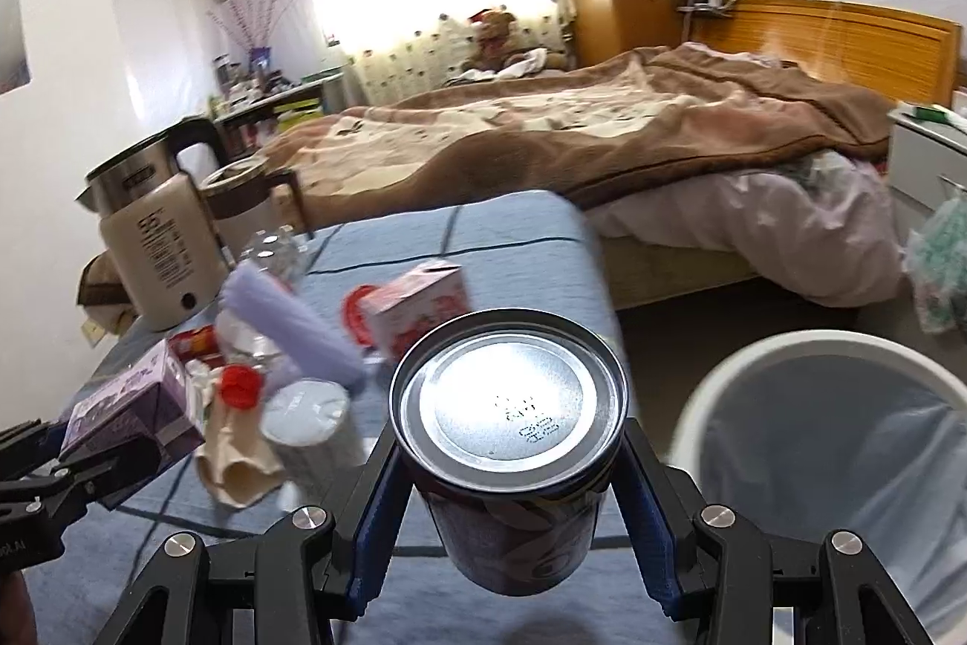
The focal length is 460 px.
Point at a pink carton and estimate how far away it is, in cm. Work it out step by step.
Pixel: (427, 296)
Edge pixels: (371, 334), (464, 280)
Apparent size = sqrt((464 - 371)**2 + (334 - 280)**2) = 108 px
Actual size ~ 7.5 cm
Distance = focal length * actual size / apparent size = 460 * 7.5 / 108 = 31.9 cm
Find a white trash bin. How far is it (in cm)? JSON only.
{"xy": [818, 431], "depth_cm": 28.2}
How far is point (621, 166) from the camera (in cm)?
68.6
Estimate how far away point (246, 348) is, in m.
0.28
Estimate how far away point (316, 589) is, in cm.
6.1
